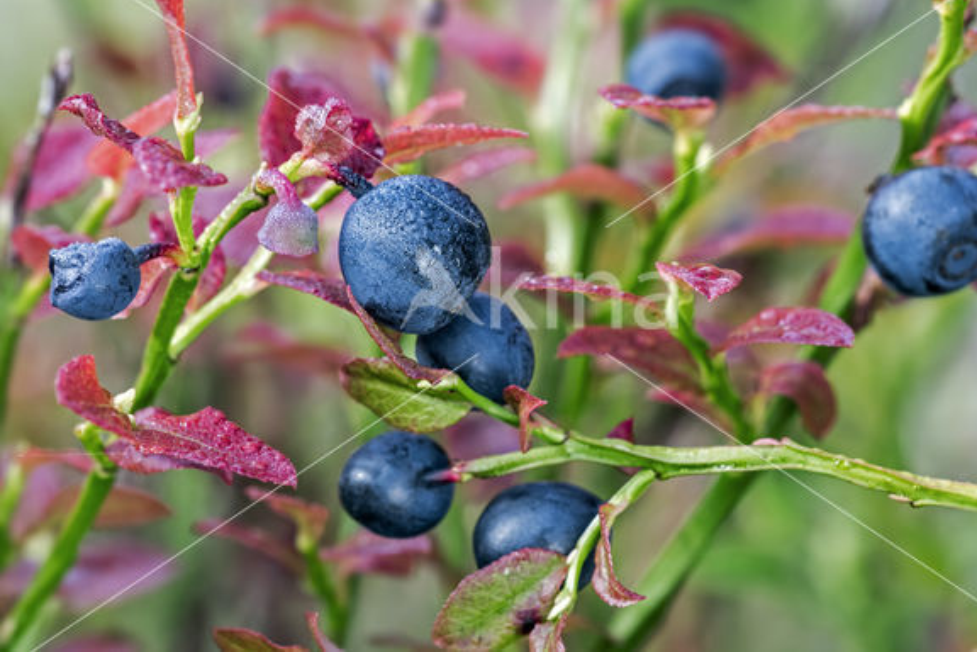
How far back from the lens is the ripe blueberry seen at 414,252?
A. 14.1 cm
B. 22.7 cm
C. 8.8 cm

C

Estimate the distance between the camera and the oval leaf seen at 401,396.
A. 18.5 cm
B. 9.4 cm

B

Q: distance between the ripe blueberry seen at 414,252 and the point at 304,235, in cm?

0.6 cm.

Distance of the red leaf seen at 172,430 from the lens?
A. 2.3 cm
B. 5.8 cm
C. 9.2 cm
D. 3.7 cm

C

